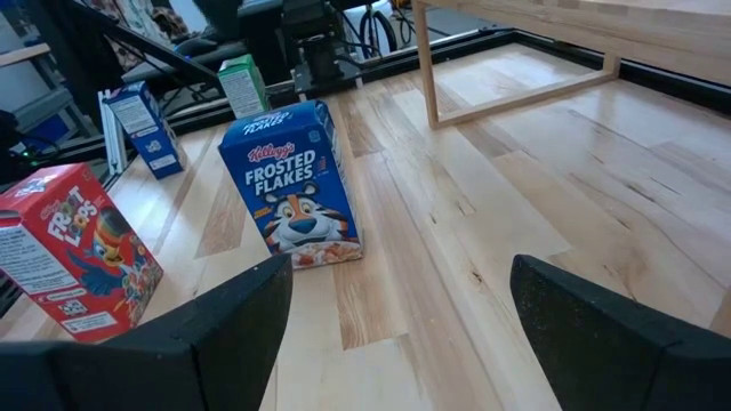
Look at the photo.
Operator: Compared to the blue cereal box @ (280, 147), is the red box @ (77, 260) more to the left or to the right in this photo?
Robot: left
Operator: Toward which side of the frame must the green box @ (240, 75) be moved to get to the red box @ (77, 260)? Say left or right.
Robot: left
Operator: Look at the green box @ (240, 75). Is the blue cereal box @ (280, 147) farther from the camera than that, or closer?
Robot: closer
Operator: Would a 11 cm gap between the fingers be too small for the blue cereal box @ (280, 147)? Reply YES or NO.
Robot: NO
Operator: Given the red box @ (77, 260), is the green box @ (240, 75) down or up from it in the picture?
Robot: up
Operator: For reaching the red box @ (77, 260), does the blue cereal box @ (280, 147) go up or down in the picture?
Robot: down
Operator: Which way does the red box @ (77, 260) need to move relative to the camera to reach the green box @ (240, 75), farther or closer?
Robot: farther
